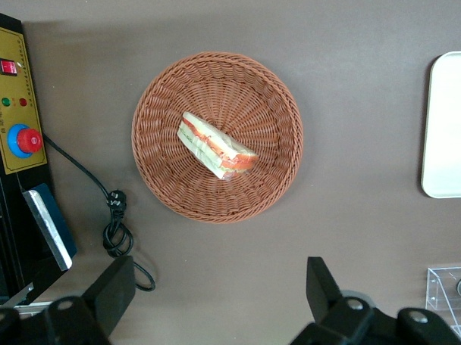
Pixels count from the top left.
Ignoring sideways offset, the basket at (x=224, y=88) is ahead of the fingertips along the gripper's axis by 38 centimeters.
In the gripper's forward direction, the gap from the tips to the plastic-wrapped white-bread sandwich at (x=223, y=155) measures 28 centimeters.
